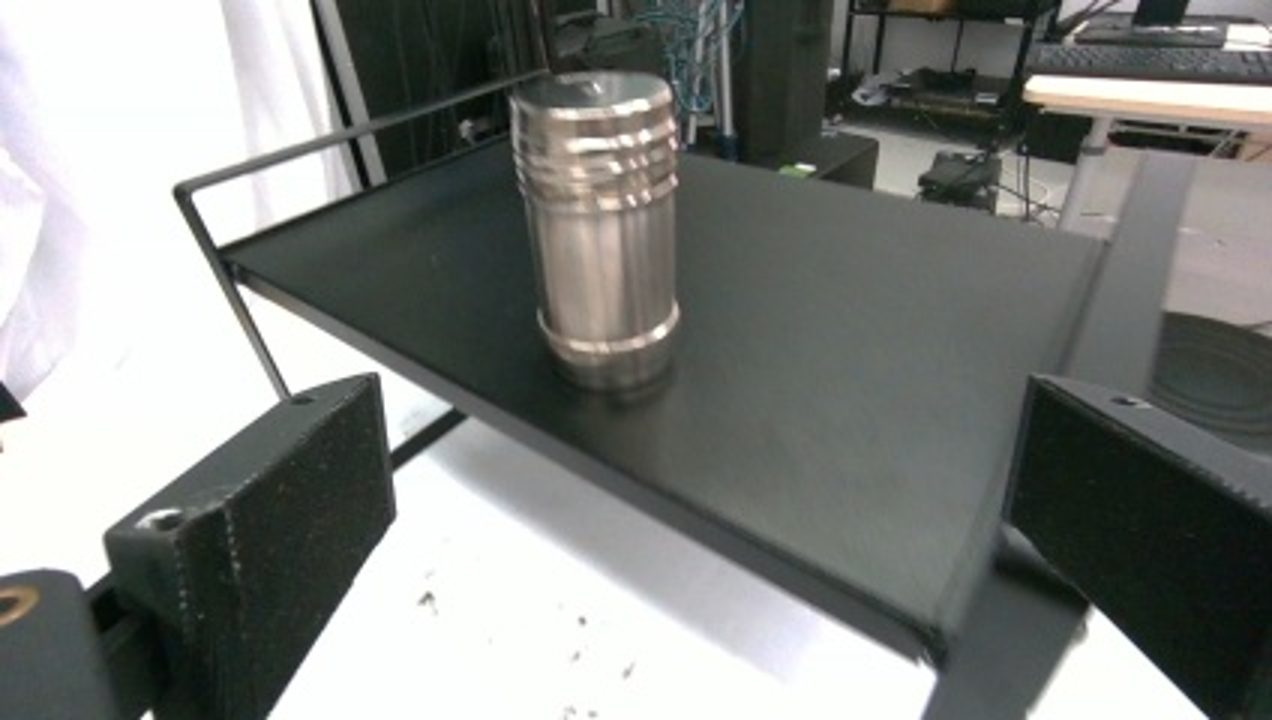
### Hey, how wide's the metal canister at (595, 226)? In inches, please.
My estimate is 1.5 in.

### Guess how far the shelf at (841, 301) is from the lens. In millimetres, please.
I'd estimate 224 mm.

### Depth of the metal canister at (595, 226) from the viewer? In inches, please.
I'd say 6.4 in.

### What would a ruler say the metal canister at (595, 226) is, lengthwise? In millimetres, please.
Looks like 85 mm.

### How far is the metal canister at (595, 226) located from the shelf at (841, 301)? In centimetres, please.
Roughly 10.3 cm.

